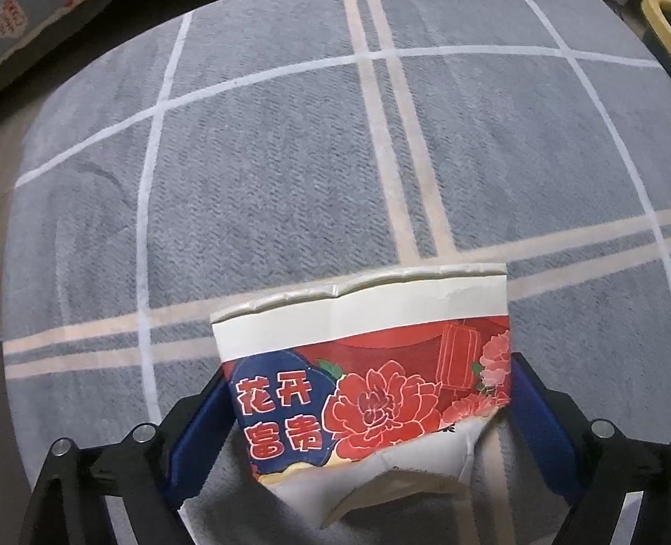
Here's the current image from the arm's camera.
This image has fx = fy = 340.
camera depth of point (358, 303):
0.100 meters.
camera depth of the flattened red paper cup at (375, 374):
0.095 meters.
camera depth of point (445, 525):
0.097 meters.
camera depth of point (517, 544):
0.090 meters.
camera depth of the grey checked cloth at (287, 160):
0.141 meters.
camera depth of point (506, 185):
0.127 meters.
